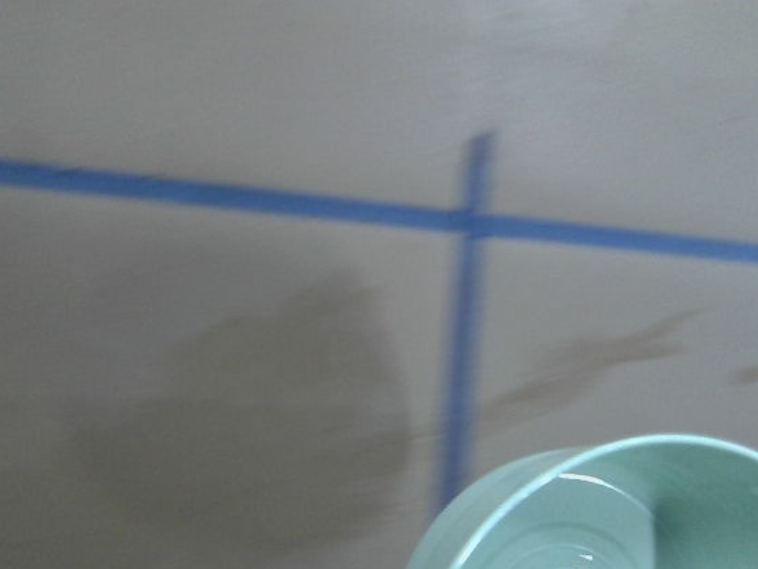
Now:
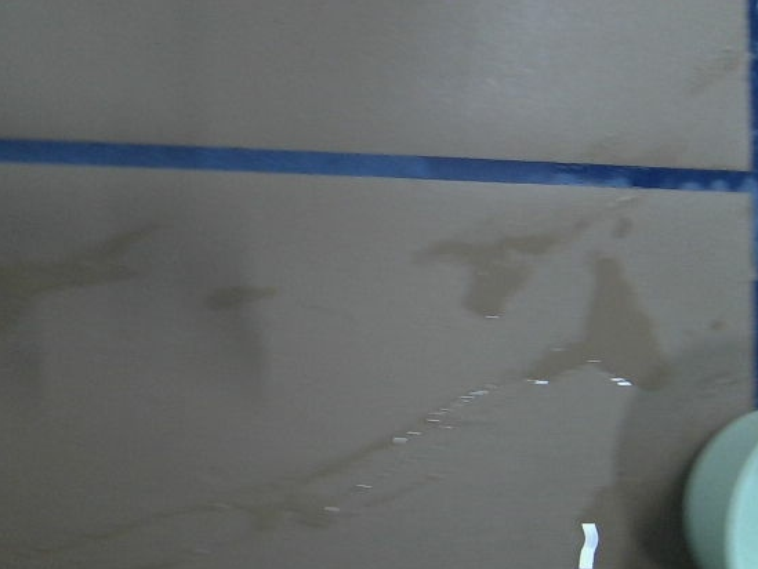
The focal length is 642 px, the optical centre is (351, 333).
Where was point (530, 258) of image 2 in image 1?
out of view
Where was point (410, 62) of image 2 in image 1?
out of view
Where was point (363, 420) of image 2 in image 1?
out of view
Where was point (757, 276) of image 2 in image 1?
out of view
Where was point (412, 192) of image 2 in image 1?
out of view
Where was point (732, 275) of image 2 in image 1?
out of view
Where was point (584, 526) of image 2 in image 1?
out of view
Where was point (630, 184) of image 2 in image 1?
out of view
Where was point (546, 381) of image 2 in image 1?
out of view
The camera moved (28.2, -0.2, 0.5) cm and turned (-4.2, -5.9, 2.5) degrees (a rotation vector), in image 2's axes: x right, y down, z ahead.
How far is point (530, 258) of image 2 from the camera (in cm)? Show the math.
Same point in image 1: out of view, so can't triangulate
Depth by eye ≈ 29.6 cm
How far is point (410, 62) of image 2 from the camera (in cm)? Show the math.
Same point in image 1: out of view, so can't triangulate
Depth by eye ≈ 28.8 cm
